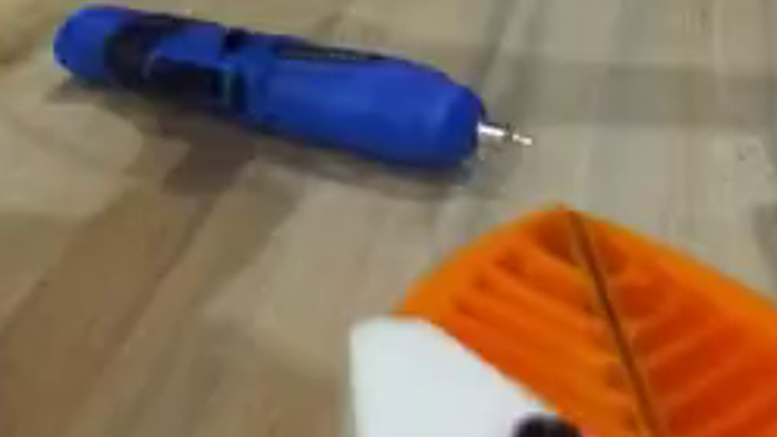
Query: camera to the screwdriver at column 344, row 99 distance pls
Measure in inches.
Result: 19.2 in
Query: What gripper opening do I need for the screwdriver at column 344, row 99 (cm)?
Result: 4.2 cm
